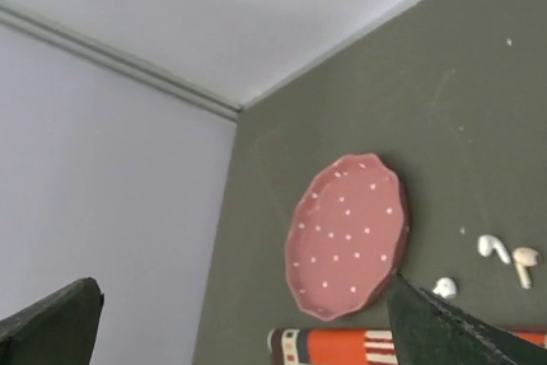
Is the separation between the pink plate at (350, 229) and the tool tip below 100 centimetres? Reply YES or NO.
YES.

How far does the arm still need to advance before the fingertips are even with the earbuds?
17.3 centimetres.

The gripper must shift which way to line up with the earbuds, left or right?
Right.

